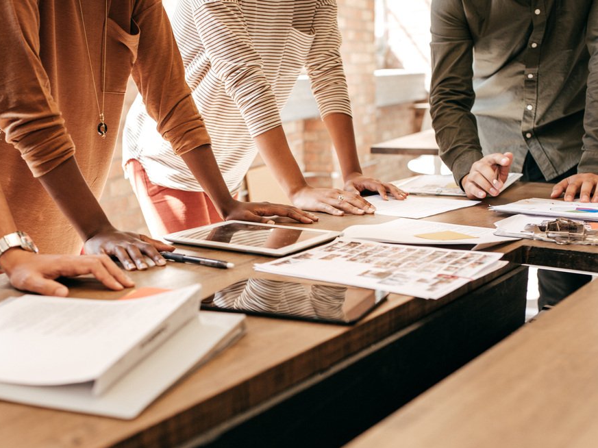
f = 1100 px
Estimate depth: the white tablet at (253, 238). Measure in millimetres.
approximately 1642 mm
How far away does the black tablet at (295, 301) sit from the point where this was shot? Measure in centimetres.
approximately 133 cm
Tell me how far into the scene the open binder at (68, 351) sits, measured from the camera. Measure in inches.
approximately 44 in
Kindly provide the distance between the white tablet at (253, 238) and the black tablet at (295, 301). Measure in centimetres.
approximately 33 cm
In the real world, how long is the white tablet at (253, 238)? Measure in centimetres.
approximately 26 cm
